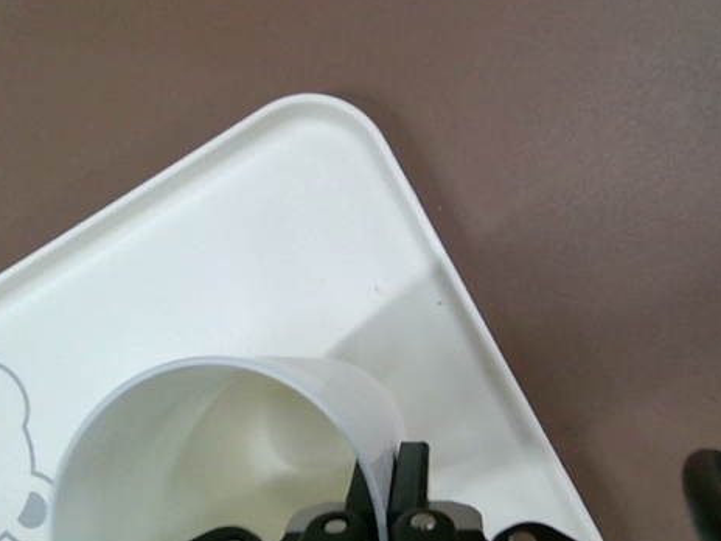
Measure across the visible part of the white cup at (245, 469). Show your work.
Real size ≈ 8.5 cm
Opposite edges: (53, 488), (393, 455)
Size in pixels = √((393 − 53)² + (488 − 455)²) = 342 px
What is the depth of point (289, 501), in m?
0.212
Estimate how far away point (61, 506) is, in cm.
14.8
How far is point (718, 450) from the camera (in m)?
0.209
